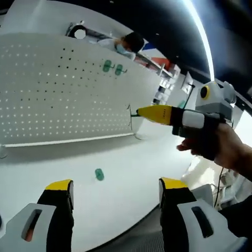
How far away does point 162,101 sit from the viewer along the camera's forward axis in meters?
4.612

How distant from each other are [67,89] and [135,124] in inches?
16.78

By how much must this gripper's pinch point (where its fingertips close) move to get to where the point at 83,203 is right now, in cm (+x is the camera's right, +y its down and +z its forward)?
(-9.3, 15.4, 10.7)

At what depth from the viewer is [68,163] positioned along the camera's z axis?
0.322 meters

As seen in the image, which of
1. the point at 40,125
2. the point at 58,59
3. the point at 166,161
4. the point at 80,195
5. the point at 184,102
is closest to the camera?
the point at 58,59

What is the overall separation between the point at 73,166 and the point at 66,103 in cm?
20.6

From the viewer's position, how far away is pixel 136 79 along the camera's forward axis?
445mm

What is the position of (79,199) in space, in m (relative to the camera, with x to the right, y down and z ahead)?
(-0.122, 0.199, 0.232)

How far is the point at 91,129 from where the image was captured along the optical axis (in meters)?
0.448

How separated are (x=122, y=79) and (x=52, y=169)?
39.9 cm

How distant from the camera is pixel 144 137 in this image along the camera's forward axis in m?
0.696

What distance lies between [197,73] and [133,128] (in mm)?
5260

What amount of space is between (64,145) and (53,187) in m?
0.348

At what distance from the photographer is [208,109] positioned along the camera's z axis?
15.1 centimetres

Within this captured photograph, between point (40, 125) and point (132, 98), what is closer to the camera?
point (40, 125)

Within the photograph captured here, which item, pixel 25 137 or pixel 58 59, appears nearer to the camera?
pixel 58 59

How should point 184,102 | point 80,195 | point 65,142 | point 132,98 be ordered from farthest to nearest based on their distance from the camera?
point 184,102 → point 132,98 → point 65,142 → point 80,195

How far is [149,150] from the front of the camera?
0.587 meters

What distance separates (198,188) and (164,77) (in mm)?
4465

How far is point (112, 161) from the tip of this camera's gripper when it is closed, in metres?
0.310

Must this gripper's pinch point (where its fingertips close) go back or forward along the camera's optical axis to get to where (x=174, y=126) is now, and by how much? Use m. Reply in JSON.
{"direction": "forward", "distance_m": 0.036}

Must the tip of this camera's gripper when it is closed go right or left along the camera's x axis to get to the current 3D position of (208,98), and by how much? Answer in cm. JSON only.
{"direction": "right", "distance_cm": 15.8}

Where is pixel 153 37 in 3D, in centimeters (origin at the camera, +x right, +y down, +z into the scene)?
(95.2, -274.7, 256.8)

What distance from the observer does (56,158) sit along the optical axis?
310 mm

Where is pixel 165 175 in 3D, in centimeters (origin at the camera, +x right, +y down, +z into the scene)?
(18.4, 22.4, 45.5)

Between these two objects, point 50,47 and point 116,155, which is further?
point 116,155

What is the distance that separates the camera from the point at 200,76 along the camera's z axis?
13.326ft
